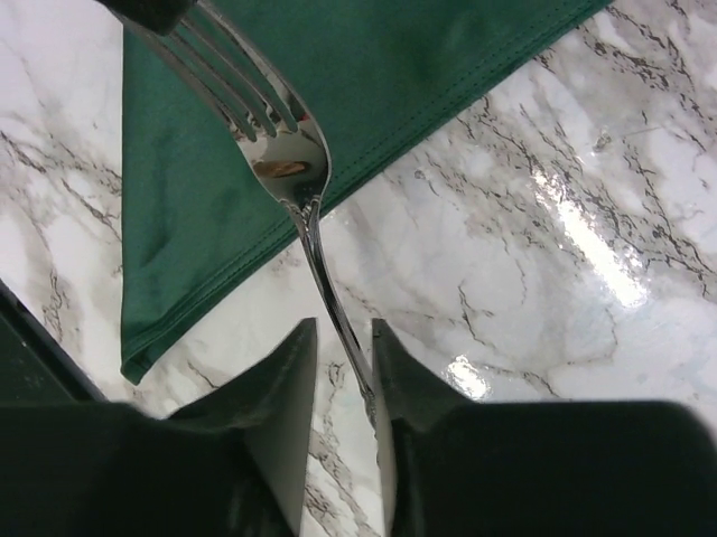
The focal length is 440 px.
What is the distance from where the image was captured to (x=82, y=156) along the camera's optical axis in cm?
21.5

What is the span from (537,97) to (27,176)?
24.7cm

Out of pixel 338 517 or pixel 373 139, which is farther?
pixel 338 517

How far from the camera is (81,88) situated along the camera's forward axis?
20.6cm

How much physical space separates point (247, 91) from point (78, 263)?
18.1 cm

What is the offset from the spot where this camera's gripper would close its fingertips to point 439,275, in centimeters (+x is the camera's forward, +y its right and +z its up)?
(4.2, 4.0, 1.7)

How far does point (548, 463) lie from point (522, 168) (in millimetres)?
161

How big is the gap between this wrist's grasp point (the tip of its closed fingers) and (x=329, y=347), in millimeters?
65

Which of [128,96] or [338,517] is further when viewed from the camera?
[338,517]

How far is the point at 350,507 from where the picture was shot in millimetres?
231

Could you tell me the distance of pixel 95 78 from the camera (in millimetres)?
204

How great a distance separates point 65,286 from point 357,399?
0.556 feet

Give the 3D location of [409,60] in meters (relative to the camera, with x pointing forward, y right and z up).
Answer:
(0.171, 0.019, 0.082)

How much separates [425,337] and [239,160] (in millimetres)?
115

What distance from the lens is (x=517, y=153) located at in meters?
0.173

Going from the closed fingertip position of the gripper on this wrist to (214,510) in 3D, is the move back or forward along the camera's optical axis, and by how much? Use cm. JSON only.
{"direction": "back", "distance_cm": 9.1}

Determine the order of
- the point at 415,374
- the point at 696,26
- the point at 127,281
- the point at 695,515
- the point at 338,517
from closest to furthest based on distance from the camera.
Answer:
the point at 695,515 < the point at 415,374 < the point at 696,26 < the point at 127,281 < the point at 338,517

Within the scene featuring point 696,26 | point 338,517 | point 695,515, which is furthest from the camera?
point 338,517

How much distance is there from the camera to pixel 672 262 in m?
0.170

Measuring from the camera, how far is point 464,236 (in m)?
0.185

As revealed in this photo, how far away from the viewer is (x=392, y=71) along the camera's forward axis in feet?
0.569

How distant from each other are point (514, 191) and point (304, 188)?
95 millimetres

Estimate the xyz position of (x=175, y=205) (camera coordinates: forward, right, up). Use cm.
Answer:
(20.2, -8.6, 3.0)

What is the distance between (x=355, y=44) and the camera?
174 millimetres

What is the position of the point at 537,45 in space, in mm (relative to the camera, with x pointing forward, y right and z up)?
(161, 65, 83)

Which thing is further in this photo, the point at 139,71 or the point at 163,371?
the point at 163,371

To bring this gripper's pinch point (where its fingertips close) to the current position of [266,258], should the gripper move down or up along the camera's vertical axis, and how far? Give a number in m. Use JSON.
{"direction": "up", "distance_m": 0.025}
